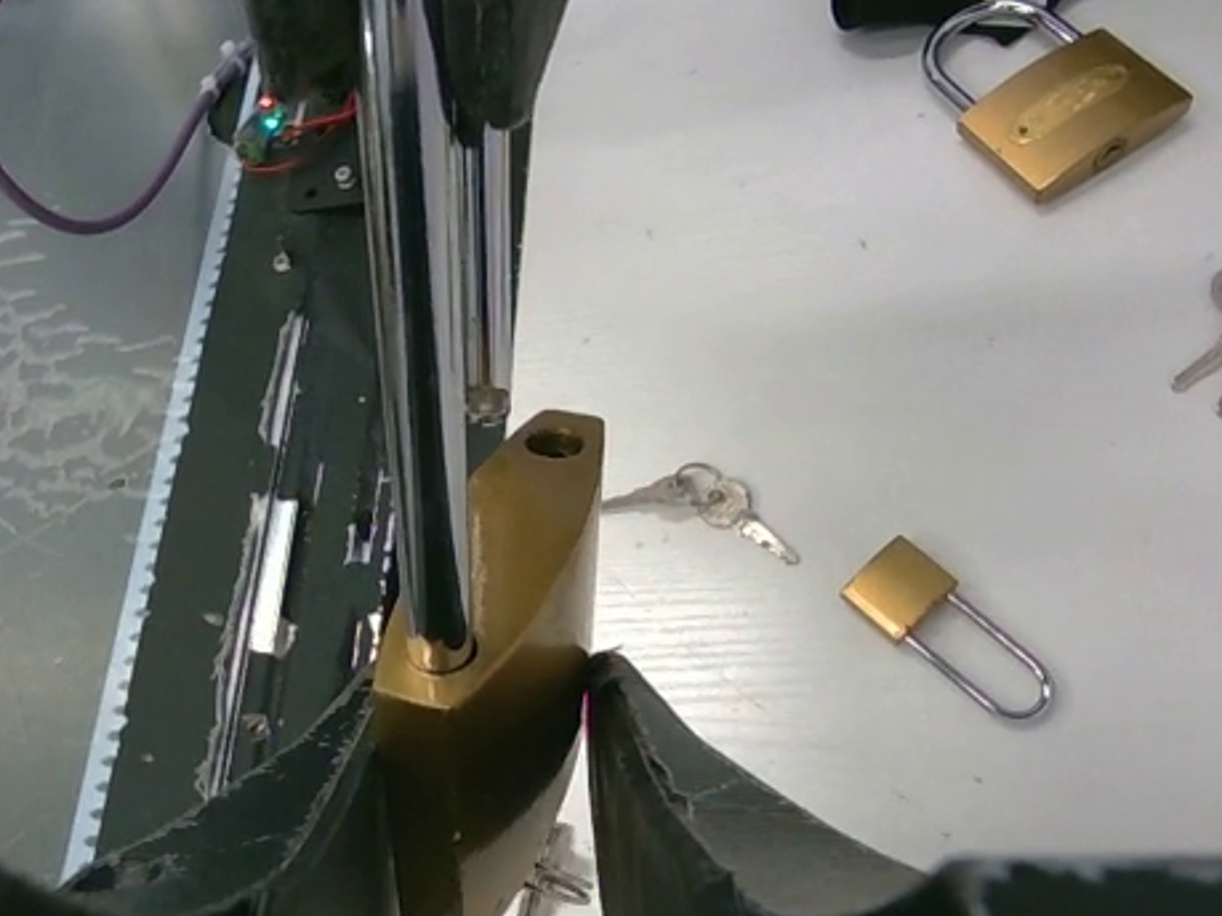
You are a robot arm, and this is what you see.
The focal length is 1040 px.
Question: Estimate depth: the small brass padlock at pixel (x=1084, y=105). Roughly is fine.
Answer: around 40 cm

Question: Judging by the image, how wide do you think the small brass padlock at pixel (x=1084, y=105) is? Roughly is fine.
Answer: around 7 cm

